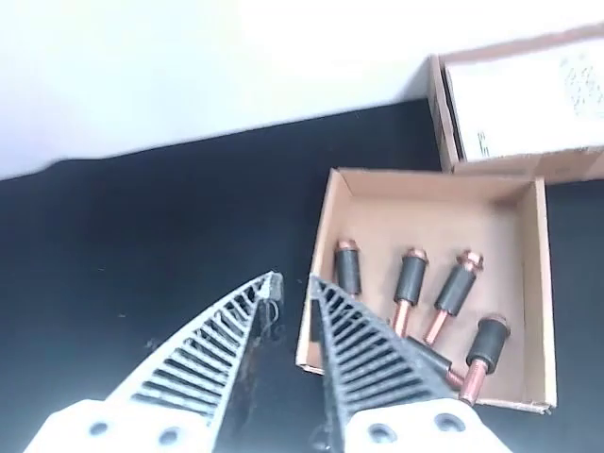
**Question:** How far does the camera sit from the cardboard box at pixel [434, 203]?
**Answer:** approx. 35.6 centimeters

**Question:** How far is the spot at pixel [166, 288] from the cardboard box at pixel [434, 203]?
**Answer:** approx. 24.8 centimeters

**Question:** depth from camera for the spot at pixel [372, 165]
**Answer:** approx. 38.9 centimeters

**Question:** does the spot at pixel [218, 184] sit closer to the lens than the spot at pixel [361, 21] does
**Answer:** no

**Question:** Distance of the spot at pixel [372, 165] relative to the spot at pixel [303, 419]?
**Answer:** approx. 22.0 centimeters

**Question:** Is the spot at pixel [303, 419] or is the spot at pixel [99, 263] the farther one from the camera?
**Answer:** the spot at pixel [99, 263]

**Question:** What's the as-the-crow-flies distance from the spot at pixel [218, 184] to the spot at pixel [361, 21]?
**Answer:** approx. 19.8 centimeters

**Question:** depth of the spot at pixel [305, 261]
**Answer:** approx. 36.6 centimeters

